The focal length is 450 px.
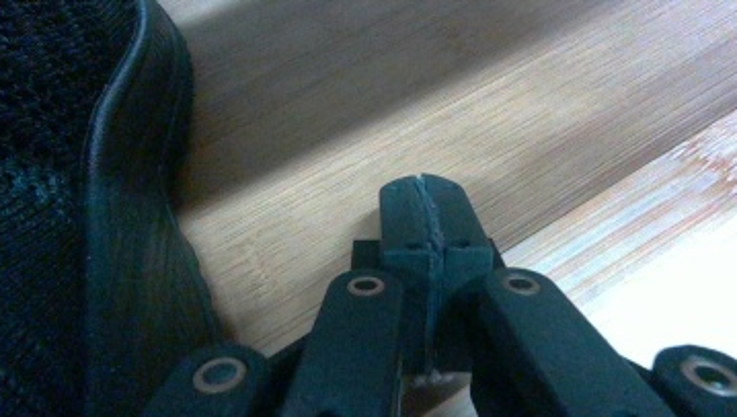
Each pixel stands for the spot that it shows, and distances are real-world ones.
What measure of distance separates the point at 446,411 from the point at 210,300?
0.218 feet

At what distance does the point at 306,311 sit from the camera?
0.11 meters

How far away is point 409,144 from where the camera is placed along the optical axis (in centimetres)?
13.3

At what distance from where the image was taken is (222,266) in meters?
0.12

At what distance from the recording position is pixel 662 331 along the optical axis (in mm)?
97

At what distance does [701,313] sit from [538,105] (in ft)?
0.22

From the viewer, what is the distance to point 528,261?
4.23 inches

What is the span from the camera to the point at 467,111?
136 millimetres

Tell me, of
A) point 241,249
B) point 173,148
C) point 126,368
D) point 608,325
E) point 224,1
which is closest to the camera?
point 126,368

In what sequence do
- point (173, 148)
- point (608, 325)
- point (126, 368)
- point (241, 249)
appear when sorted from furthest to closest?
1. point (173, 148)
2. point (241, 249)
3. point (608, 325)
4. point (126, 368)

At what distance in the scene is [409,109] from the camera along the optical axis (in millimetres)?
140

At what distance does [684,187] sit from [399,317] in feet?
0.29

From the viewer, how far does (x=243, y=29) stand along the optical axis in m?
0.18

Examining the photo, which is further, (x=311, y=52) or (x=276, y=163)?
(x=311, y=52)

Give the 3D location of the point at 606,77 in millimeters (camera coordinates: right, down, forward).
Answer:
(73, -40, 134)

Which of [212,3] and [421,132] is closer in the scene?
[421,132]

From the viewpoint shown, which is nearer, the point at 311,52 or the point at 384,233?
the point at 384,233

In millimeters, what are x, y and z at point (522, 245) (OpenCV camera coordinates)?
(38, 9, 110)

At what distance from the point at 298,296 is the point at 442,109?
0.07 m

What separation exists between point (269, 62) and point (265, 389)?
0.13 metres

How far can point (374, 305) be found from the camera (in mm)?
68

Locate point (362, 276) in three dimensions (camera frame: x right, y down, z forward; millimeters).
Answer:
(-1, 11, 75)

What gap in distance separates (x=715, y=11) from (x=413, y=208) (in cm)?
13.2
